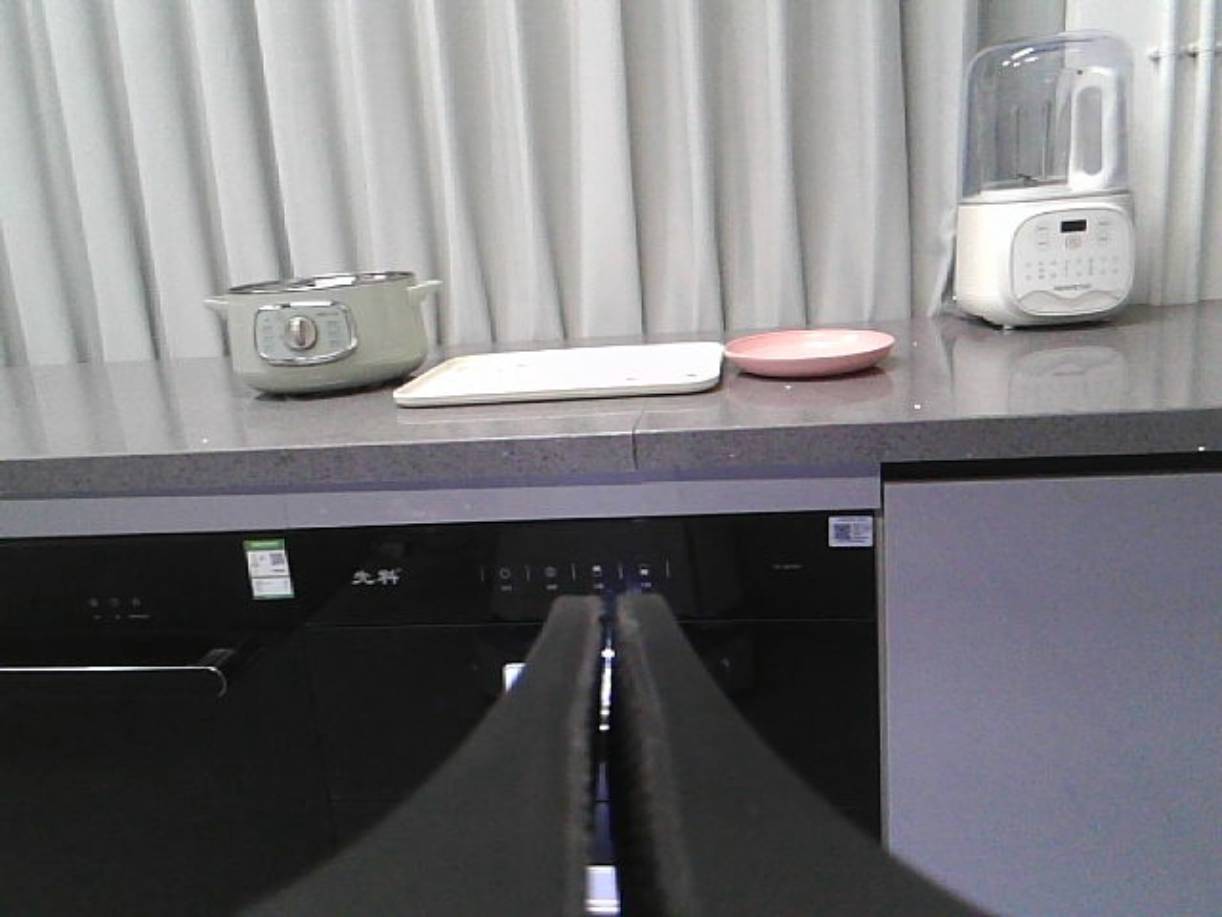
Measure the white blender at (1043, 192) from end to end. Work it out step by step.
Actual size ≈ 36.5 cm
Opposite edges: (1043, 39), (1043, 323)
Size in the image = 323 - 39 = 284 px
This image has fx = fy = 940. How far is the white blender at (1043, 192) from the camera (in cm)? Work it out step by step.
Depth = focal length × actual size / size in the image = 940 × 36.5 / 284 = 120.8 cm
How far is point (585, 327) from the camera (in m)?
1.533
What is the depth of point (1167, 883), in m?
0.952
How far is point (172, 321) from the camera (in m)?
1.644
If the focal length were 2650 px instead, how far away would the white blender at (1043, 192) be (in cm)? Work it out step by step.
Depth = focal length × actual size / size in the image = 2650 × 36.5 / 284 = 340.6 cm
